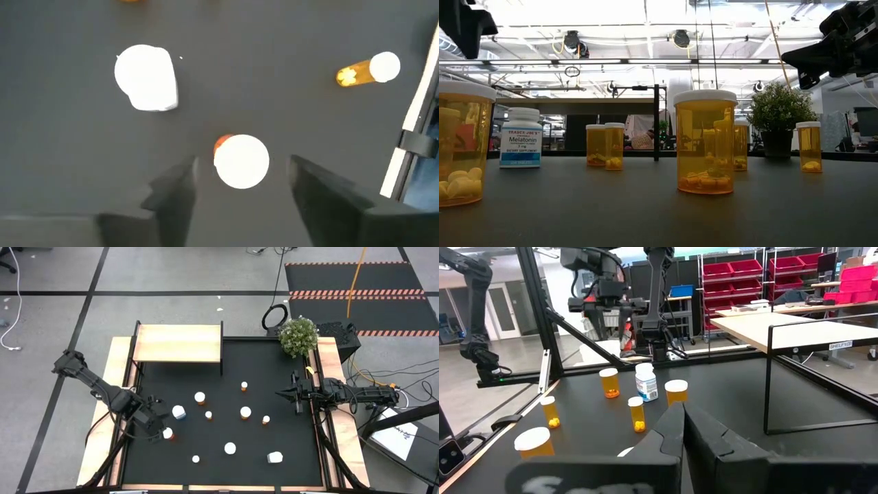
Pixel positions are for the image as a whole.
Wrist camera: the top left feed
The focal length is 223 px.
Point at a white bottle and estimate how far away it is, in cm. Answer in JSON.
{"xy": [146, 77], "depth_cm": 15.3}
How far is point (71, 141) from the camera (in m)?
0.22
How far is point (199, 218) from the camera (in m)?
0.24
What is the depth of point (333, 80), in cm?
26.3
